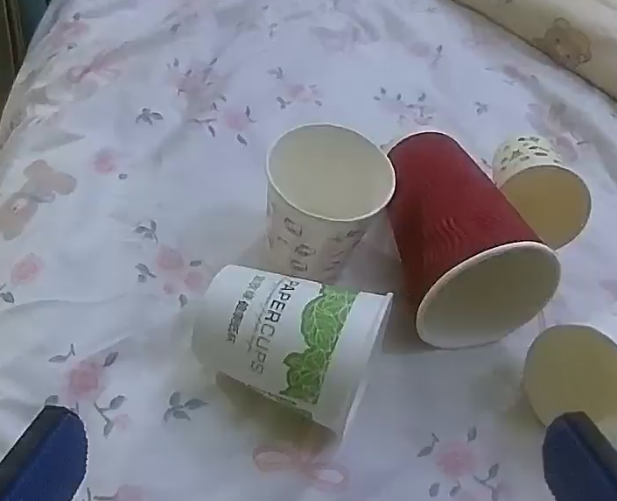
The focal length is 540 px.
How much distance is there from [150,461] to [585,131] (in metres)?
0.460

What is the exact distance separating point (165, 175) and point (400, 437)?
22.0cm

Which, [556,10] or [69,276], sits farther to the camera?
[556,10]

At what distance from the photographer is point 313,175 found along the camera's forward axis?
0.281 meters

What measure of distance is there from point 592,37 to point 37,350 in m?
0.575

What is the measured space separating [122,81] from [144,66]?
0.096 ft

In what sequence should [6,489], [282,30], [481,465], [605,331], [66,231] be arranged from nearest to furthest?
[6,489] → [605,331] → [481,465] → [66,231] → [282,30]

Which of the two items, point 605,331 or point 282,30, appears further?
point 282,30

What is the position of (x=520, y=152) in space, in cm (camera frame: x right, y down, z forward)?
(14.7, -6.8, 35.1)

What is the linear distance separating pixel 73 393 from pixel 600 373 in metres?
0.268

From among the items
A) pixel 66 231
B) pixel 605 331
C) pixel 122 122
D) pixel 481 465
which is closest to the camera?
pixel 605 331

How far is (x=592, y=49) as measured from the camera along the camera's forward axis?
49.0cm

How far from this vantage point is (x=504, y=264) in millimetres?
267

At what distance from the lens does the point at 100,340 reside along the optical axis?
0.265m

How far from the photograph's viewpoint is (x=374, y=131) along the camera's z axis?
0.422m

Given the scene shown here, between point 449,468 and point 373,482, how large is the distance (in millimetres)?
44

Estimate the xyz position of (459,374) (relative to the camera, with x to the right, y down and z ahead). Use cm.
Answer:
(8.8, 7.2, 29.9)

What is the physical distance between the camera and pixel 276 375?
9.22 inches

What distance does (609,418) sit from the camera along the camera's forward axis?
0.243m

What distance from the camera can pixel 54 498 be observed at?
0.090m

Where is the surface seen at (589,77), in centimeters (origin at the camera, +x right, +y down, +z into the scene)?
(30.3, -18.8, 50.6)

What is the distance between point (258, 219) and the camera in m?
0.345

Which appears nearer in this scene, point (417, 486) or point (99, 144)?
point (417, 486)
